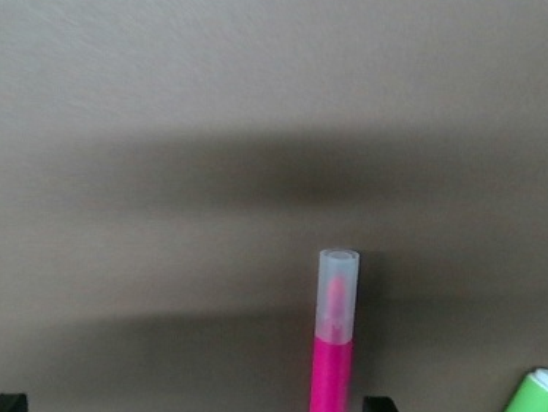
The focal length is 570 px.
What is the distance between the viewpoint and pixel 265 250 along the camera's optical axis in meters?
0.225

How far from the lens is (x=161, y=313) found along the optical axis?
228 millimetres

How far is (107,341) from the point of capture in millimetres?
229

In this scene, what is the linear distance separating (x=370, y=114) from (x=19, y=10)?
0.438 feet

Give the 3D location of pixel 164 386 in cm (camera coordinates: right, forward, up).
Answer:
(-4.6, 23.6, -7.6)

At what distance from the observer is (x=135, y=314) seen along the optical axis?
227 mm

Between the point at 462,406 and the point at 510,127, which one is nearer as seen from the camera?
the point at 510,127

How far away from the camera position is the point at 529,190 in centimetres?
22.9

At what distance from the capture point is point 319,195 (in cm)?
22.1

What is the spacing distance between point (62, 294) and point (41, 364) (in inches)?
1.30

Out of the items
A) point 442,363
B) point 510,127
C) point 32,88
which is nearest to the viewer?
point 32,88

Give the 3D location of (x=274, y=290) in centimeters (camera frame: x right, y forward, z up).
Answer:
(0.0, 22.9, -3.4)

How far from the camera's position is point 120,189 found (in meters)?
0.214

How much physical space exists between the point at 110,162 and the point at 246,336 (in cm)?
8.9

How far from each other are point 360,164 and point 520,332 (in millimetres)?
100

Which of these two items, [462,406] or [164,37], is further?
[462,406]

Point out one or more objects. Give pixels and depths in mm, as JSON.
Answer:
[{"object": "pink marker", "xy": [328, 399], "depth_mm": 233}]

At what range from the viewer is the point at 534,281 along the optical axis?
9.37 inches
